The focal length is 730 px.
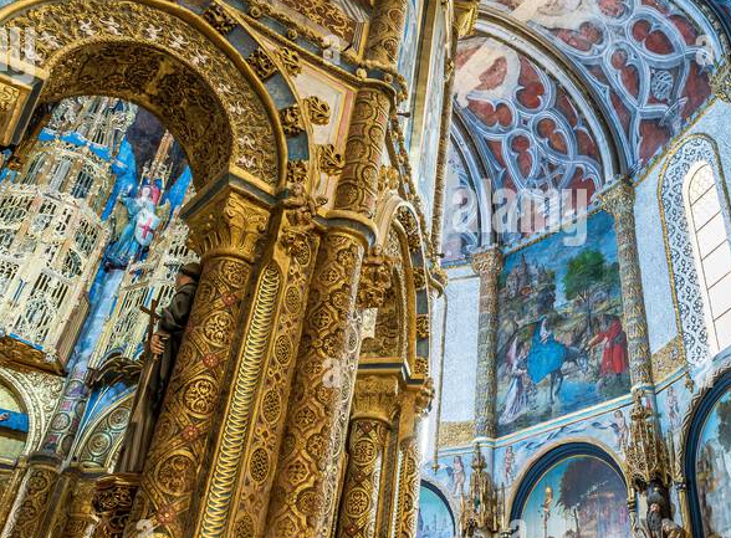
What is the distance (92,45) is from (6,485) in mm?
7641

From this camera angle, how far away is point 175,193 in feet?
47.1

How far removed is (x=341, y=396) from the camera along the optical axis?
17.4ft

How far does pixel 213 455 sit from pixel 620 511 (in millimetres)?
10001

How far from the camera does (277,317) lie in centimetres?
532

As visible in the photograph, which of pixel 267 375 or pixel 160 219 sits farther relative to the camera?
pixel 160 219

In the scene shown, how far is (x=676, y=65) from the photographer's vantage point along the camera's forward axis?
15377mm

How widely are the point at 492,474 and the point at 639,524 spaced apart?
3.83 m

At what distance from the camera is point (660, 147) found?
15.8m

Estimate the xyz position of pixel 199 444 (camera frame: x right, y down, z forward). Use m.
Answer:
(-0.96, 1.08, 4.76)

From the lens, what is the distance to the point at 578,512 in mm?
13005

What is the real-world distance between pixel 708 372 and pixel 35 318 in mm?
11292

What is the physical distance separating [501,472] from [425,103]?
8.38m

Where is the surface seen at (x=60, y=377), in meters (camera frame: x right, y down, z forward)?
(-4.54, 1.68, 12.50)

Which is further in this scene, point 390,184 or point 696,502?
point 696,502

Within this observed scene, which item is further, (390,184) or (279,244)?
(390,184)

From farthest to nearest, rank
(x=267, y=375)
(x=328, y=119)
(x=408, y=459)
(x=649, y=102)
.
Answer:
(x=649, y=102)
(x=408, y=459)
(x=328, y=119)
(x=267, y=375)

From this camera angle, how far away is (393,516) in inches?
294

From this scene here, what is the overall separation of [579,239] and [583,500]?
6330mm

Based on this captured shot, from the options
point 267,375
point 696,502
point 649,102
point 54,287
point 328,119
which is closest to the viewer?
point 267,375

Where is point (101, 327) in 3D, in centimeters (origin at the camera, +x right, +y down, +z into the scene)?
(-414, 96, 1307)

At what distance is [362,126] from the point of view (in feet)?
21.7

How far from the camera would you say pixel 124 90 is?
6315 millimetres
